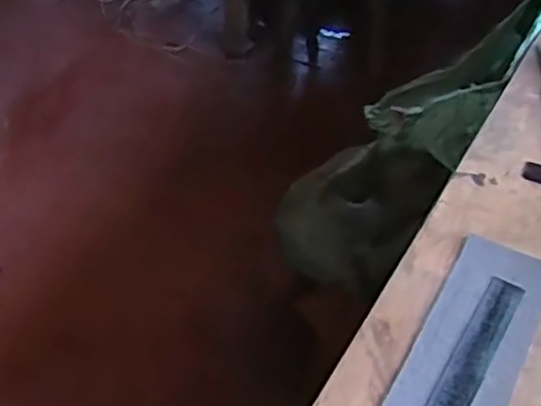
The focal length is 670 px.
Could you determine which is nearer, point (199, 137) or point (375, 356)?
point (375, 356)

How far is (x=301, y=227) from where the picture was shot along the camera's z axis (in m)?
1.433

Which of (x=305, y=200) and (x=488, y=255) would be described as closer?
(x=488, y=255)

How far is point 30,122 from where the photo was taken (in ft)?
6.798

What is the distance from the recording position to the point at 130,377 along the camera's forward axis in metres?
1.424

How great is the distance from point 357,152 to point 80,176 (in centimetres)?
88.7

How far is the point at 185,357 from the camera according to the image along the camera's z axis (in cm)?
143.5

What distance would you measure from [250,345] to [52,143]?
3.209 feet

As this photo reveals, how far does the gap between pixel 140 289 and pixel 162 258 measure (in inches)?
3.62

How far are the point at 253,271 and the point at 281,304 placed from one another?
10.3 centimetres

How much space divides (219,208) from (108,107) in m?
0.747

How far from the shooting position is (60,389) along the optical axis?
1392mm

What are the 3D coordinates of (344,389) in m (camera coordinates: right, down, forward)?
(0.061, 0.159, 0.598)

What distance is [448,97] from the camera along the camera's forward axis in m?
0.947

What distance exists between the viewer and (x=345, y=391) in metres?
0.597

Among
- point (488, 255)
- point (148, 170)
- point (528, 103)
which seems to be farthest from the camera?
point (148, 170)

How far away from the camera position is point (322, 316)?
1359mm

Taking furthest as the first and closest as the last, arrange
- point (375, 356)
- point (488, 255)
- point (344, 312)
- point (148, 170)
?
point (148, 170) → point (344, 312) → point (488, 255) → point (375, 356)

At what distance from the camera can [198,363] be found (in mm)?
1424

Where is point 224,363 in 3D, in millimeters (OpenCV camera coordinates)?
(-99, 332, 1415)

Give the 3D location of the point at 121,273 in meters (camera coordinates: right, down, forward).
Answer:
(-0.360, 0.171, 1.601)

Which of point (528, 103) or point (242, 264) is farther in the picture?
point (242, 264)

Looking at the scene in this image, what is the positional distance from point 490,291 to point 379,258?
615mm
